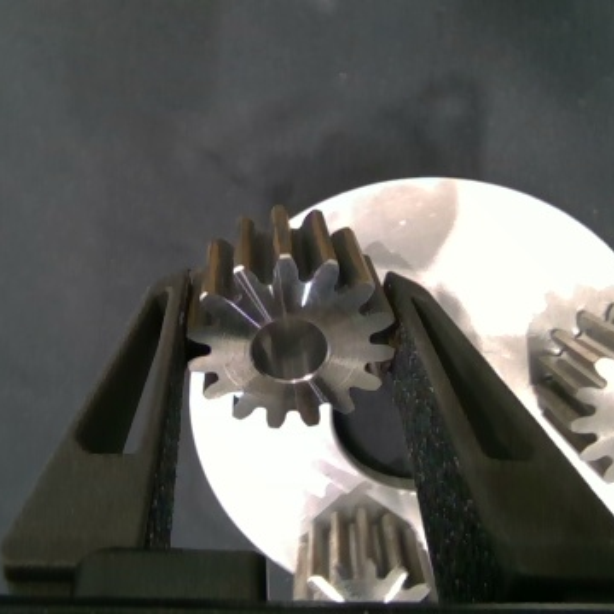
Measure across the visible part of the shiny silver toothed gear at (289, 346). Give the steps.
True size ≈ 4.4 cm
Endpoints: (279, 426), (306, 219)
Size in the image = √((306 − 279)² + (426 − 219)²) = 209 px
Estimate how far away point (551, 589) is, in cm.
6.3
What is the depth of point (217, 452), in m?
0.177
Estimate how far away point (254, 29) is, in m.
0.156
